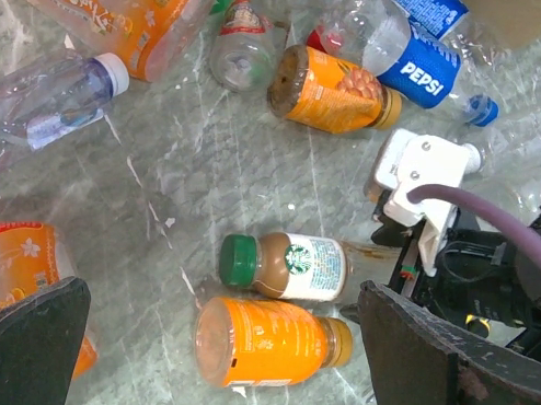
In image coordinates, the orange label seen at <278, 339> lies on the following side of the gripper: right.
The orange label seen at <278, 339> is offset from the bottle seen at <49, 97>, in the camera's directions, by 6.3 inches right, 6.6 inches down and 0.0 inches forward.
